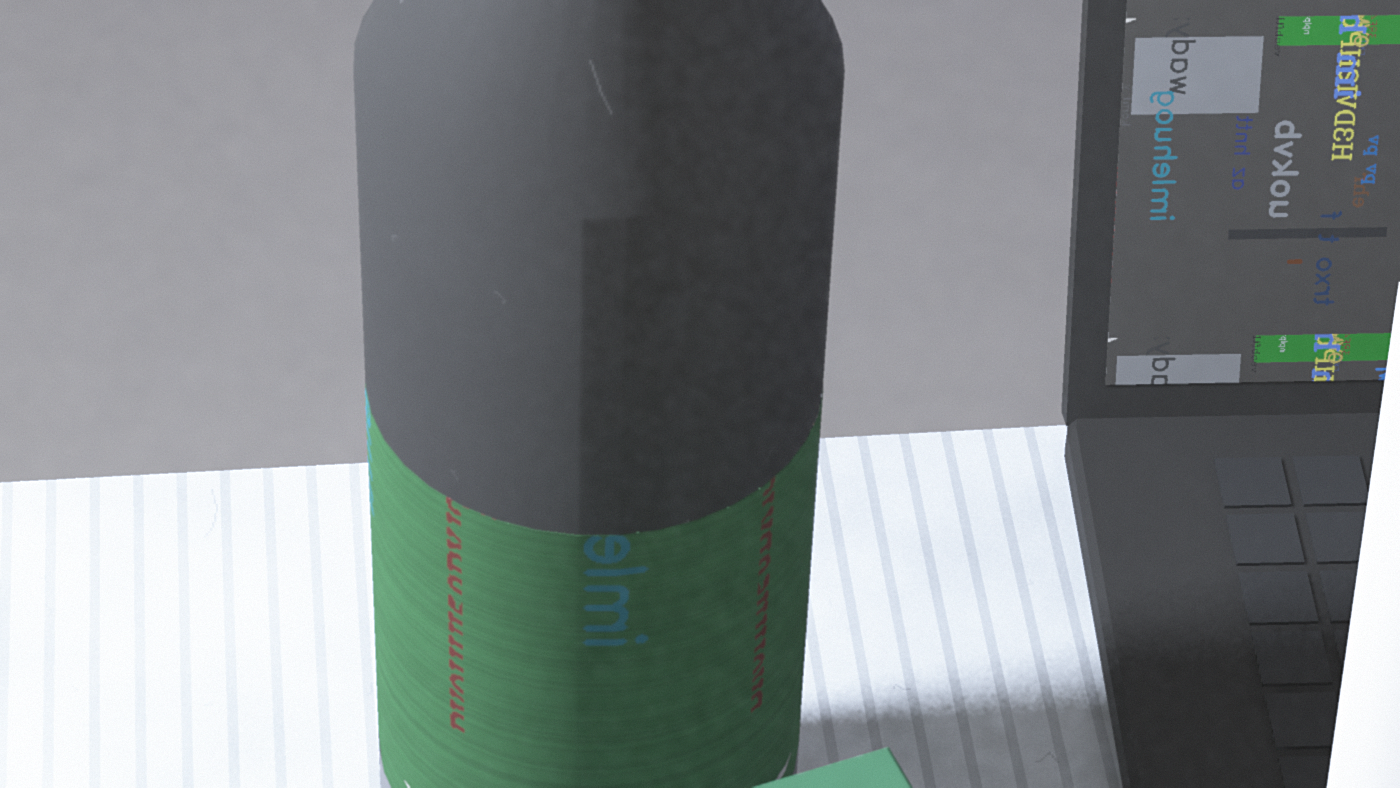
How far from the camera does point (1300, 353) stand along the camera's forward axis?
0.975 metres

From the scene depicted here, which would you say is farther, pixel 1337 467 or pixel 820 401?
pixel 1337 467

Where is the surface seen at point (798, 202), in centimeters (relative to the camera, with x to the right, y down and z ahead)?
(1.7, -3.4, 71.6)

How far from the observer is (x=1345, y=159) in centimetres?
95.5

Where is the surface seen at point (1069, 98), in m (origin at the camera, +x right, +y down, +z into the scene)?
(0.205, -0.164, 2.246)

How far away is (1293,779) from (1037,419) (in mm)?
1165

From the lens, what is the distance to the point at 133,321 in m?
2.092

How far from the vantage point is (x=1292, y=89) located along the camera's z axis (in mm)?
946

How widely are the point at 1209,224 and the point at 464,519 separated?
271 mm

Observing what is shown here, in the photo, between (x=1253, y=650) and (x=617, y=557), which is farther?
(x=1253, y=650)

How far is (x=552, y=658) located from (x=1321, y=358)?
0.278 m

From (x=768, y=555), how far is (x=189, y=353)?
1.332 m

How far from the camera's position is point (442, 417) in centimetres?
73.9

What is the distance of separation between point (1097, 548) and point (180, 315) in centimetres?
120.6

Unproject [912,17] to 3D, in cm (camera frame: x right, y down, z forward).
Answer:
(12.0, -21.3, 229.5)

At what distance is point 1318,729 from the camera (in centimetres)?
90.7

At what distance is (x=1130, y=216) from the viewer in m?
0.957

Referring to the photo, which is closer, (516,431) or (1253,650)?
(516,431)

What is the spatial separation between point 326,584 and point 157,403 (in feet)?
3.656

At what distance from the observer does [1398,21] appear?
94.1 centimetres

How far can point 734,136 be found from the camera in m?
0.697
